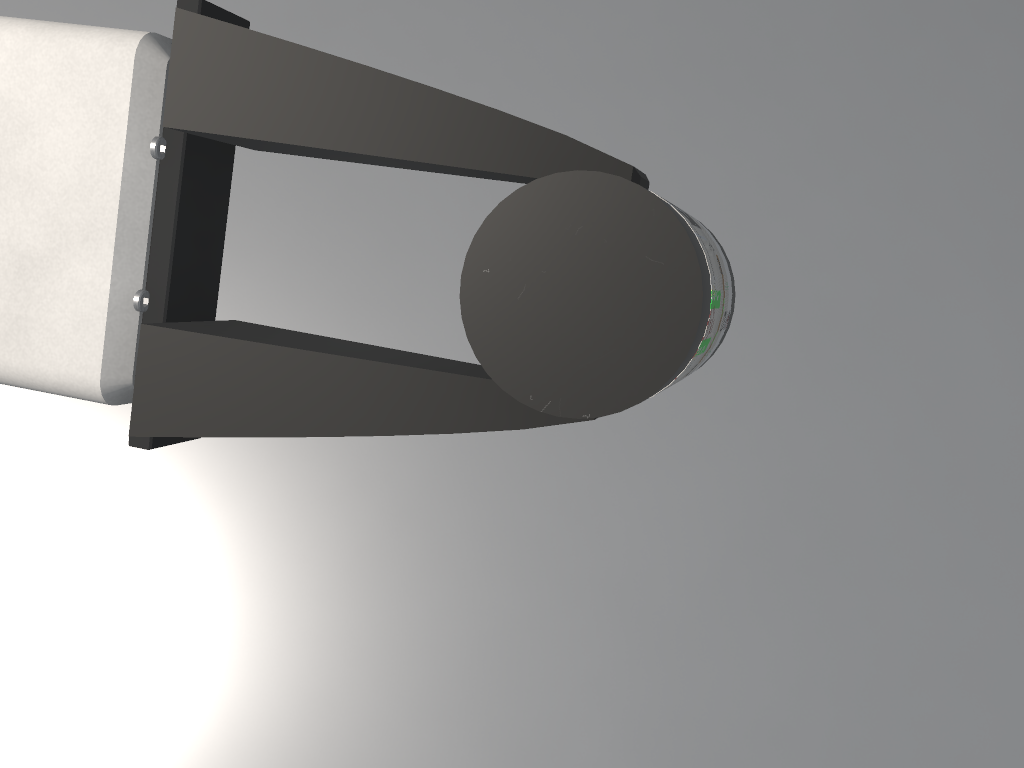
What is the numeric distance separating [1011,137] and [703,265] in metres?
0.306

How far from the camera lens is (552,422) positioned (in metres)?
0.249

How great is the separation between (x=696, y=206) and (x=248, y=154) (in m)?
0.172

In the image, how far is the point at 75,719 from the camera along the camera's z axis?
0.398 metres

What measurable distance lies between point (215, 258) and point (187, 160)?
2.8 cm

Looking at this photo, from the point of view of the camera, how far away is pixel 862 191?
451 mm

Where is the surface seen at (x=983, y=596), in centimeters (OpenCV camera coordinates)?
(16.0, 7.2, 40.6)

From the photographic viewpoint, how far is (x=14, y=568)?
414mm

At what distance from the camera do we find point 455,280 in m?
0.443

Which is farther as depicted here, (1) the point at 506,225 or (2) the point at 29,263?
(2) the point at 29,263

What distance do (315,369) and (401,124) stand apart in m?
0.054

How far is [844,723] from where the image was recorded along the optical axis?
39.4cm

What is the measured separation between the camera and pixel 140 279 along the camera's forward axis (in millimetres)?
268

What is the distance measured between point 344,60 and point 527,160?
1.71 inches

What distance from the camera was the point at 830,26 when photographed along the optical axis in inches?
18.61

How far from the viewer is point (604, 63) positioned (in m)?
0.469

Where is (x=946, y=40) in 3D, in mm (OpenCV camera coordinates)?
(170, -135, 470)

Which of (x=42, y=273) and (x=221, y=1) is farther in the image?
(x=221, y=1)

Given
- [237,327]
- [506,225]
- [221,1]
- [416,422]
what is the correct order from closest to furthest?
[506,225] < [416,422] < [237,327] < [221,1]

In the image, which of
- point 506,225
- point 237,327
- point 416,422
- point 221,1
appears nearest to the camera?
point 506,225

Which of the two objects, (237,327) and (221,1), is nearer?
(237,327)

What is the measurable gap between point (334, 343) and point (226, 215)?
4.3cm

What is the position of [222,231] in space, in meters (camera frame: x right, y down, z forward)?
(-0.069, -0.036, 0.287)
